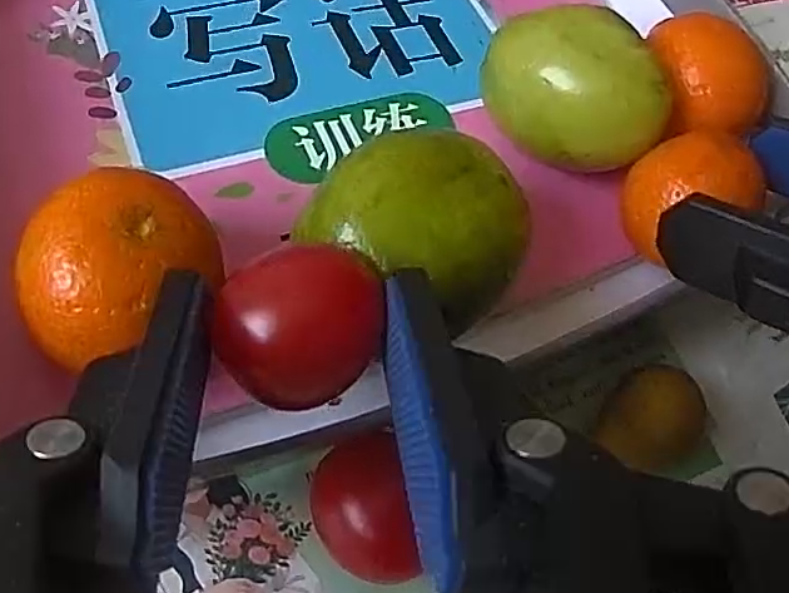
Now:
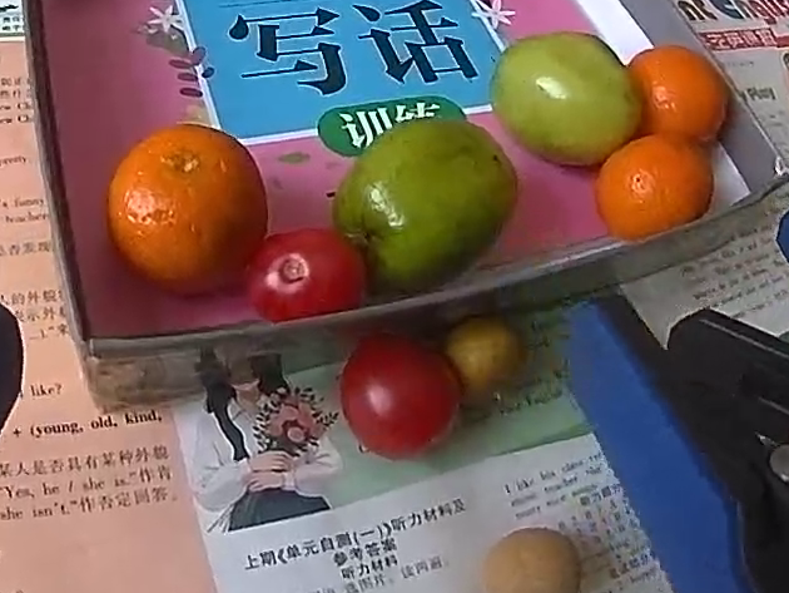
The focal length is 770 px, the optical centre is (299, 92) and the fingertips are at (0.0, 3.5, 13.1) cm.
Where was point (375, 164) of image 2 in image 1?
[344, 193]
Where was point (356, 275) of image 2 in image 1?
[332, 341]
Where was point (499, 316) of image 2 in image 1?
[515, 390]
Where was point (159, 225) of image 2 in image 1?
[79, 296]
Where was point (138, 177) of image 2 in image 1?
[50, 232]
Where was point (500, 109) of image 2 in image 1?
[494, 106]
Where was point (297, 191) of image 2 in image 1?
[242, 234]
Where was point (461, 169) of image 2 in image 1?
[460, 194]
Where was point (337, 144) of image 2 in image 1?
[291, 168]
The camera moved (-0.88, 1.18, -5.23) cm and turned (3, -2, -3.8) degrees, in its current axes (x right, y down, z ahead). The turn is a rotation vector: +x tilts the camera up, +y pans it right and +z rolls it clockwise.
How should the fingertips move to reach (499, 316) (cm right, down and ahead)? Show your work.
Same point in image 1: (515, 390)
Lens distortion: large, but it has little effect on this depth
With the camera's turn undone = (515, 390) rotated by (-3, 2, 3.8) degrees = (527, 456)
Disparity in y = 456 - 316 = 140 px
Pixels from centre = 456 - 92 = 364 px
Depth = (focal length · move down - pixels from centre · move ahead) / disparity = (770 · 1.18 - 364 · (-5.23)) / 140 = (908.6 - (-1903.72)) / 140 = 2812.32 / 140 = 20.1 cm
Right of the camera ≈ 5.5 cm
Down from the camera ≈ 6.2 cm
Offset = (right, down, depth) - fingertips = (5.5, 6.2, 20.1) - (0.0, 3.5, 13.1) = (5.5, 2.7, 7.0) cm
If I closed now, would that point be between the fingertips? no
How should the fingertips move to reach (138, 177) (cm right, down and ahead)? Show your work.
Same point in image 1: (50, 232)
Lens distortion: too large to triangulate
Depth ≈ 17.5 cm
Right of the camera = (x - centre x) · depth / focal length = (138 - 299) · 17.5 / 770 = -3.7 cm
Down from the camera = (y - centre y) · depth / focal length = (177 - 92) · 17.5 / 770 = 1.9 cm
Offset = (right, down, depth) - fingertips = (-3.7, 1.9, 17.5) - (0.0, 3.5, 13.1) = (-3.7, -1.6, 4.4) cm
If I closed now, would that point be between the fingertips? no
